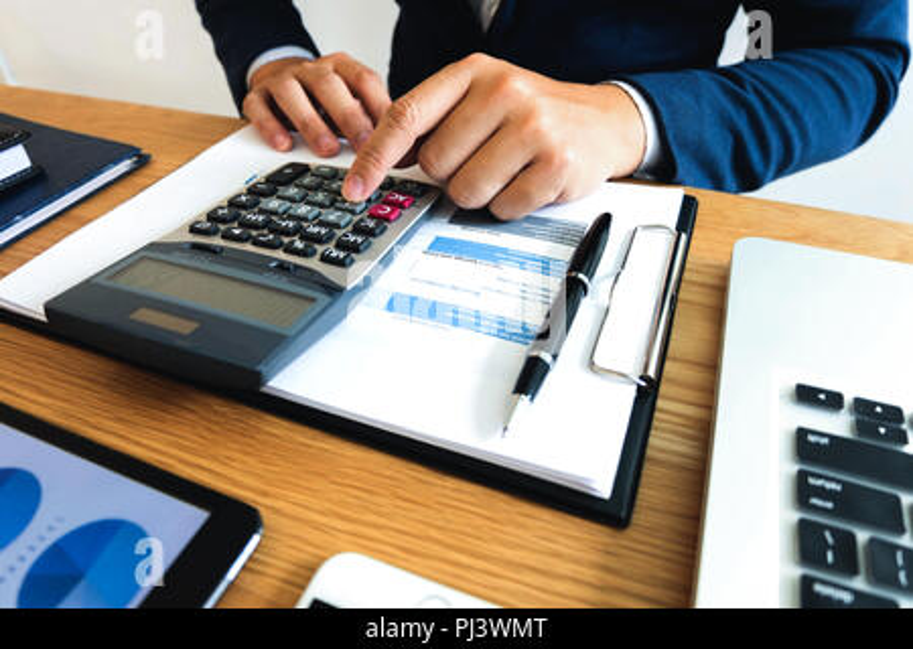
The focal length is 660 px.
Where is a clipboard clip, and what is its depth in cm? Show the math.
Position in the image: (640, 305)
Edges: (621, 378), (662, 226)
Apparent span = sqrt((662 - 621)^2 + (378 - 226)^2) = 157 px
True span ≈ 6.9 cm
Distance from the camera = focal length * true span / apparent span = 660 * 6.9 / 157 = 29.0 cm
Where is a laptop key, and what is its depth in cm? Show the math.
Position in the image: (849, 501)
Edges: (798, 485), (901, 518)
Apparent span = sqrt((901 - 798)^2 + (518 - 485)^2) = 108 px
True span ≈ 3.4 cm
Distance from the camera = focal length * true span / apparent span = 660 * 3.4 / 108 = 20.8 cm
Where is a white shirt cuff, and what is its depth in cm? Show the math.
Position in the image: (648, 128)
Edges: (631, 86), (654, 175)
Apparent span = sqrt((654 - 631)^2 + (175 - 86)^2) = 92 px
True span ≈ 5.6 cm
Distance from the camera = focal length * true span / apparent span = 660 * 5.6 / 92 = 40.2 cm
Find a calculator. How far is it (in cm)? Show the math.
Position in the image: (244, 276)
Edges: (69, 337), (439, 195)
Apparent span = sqrt((439 - 69)^2 + (337 - 195)^2) = 396 px
True span ≈ 16.8 cm
Distance from the camera = focal length * true span / apparent span = 660 * 16.8 / 396 = 28.0 cm
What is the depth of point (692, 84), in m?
0.406
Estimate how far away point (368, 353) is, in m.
0.269
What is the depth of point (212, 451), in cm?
24.4
